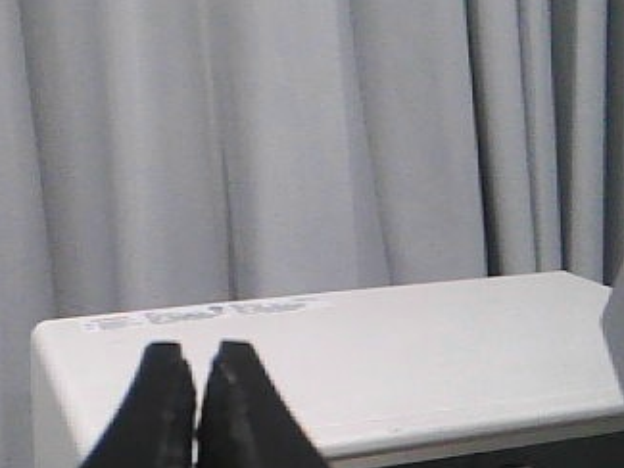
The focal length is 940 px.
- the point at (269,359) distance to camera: 477 mm
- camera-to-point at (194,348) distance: 491 mm
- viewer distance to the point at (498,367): 475 mm
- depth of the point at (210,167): 757 mm
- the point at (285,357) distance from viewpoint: 481 mm
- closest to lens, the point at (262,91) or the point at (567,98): the point at (262,91)
